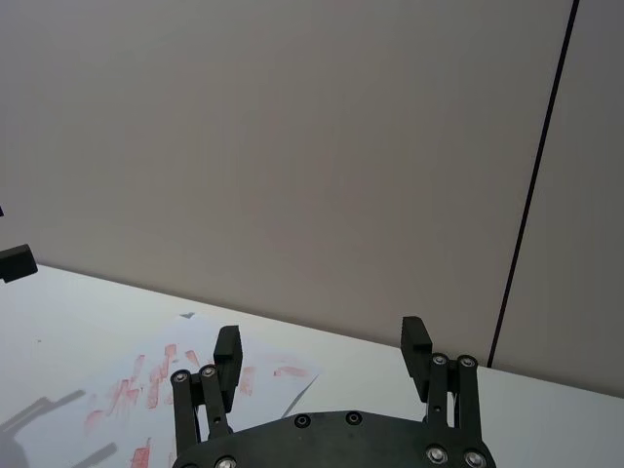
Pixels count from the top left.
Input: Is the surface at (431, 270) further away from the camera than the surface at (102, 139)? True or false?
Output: false
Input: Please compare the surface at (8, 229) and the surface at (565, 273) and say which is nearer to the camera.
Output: the surface at (565, 273)
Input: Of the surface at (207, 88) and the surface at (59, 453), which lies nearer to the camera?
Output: the surface at (59, 453)
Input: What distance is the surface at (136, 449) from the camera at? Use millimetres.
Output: around 314 millimetres
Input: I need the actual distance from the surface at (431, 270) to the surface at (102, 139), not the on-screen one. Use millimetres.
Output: around 476 millimetres
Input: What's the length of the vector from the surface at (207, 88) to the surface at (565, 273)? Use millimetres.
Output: around 469 millimetres
